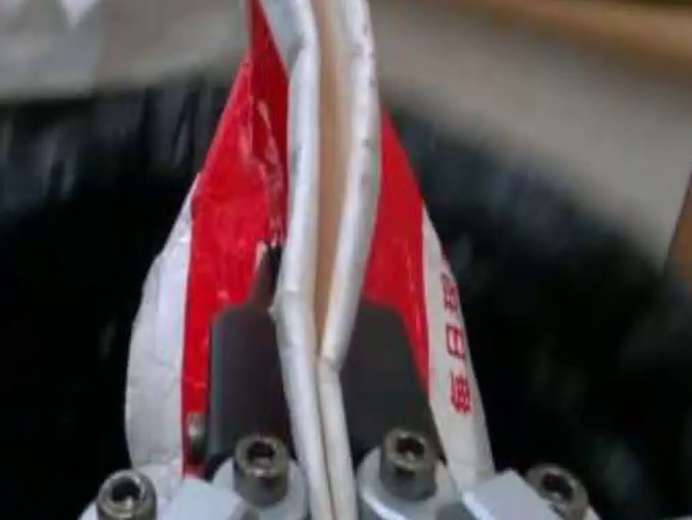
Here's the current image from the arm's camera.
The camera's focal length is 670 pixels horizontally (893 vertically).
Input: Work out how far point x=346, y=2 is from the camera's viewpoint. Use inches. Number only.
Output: 5.6
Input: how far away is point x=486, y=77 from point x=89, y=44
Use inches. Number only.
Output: 13.2
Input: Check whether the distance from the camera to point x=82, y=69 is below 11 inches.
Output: Nope.
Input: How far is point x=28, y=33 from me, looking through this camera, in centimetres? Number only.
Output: 54.6
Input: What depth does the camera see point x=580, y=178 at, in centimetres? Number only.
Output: 51.4
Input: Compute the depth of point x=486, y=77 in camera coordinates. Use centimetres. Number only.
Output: 56.7
